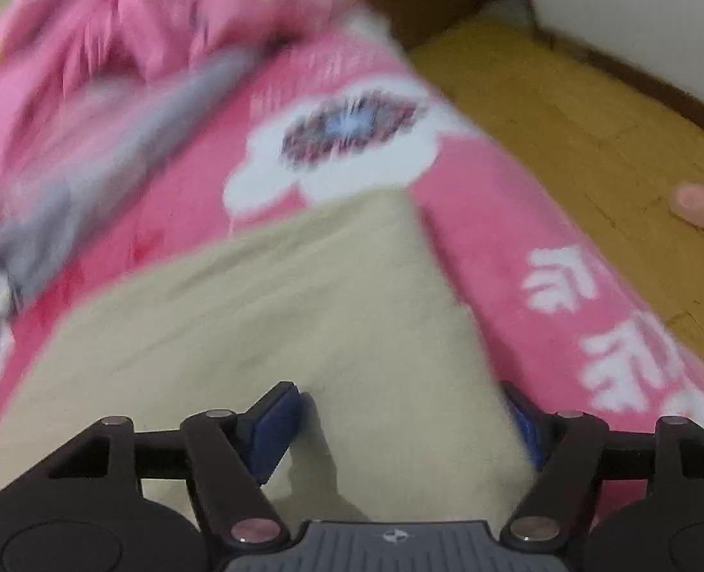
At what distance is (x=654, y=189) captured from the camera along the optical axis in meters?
0.853

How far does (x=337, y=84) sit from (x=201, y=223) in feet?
0.734

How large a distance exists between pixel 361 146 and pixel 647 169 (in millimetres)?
860

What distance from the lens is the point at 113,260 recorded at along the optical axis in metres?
0.444

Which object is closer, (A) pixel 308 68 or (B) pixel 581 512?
(B) pixel 581 512

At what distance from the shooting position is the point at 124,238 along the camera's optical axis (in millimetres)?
468

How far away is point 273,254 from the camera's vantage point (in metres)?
0.220

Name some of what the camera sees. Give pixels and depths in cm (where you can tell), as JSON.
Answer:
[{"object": "pink blanket", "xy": [528, 197], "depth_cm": 23.7}, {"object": "beige garment", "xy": [272, 313]}, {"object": "wooden floor", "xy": [656, 126], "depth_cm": 96.8}]

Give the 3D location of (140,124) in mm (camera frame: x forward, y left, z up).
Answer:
(583, 292, 215)

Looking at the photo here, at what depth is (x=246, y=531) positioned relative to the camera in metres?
0.058

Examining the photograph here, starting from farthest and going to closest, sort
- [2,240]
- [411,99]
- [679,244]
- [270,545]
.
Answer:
[679,244]
[2,240]
[411,99]
[270,545]

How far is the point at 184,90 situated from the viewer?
632 millimetres

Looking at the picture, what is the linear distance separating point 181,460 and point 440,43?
2.230 metres

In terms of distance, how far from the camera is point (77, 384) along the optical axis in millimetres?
199

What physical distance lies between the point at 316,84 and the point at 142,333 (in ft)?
1.300

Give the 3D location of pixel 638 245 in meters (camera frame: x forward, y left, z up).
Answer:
(0.803, -0.547, 0.077)

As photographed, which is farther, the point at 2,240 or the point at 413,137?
the point at 2,240

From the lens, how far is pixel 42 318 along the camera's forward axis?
1.499 ft
